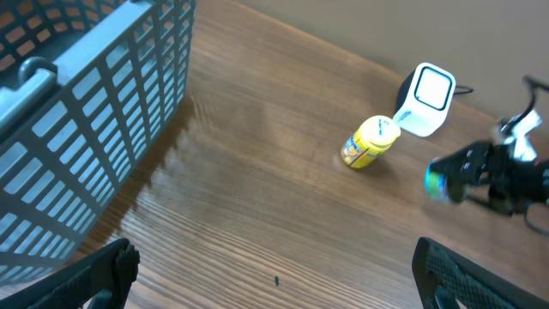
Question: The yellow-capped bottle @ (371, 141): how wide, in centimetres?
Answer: I'd put it at 5 centimetres.

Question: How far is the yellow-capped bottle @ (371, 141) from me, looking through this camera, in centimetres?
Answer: Roughly 43 centimetres.

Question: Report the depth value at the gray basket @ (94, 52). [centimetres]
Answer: I'd estimate 18 centimetres.

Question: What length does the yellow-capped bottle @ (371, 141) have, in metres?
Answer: Roughly 0.11 metres.

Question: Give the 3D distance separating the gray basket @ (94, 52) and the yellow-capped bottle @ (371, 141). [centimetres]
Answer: It comes to 37 centimetres.

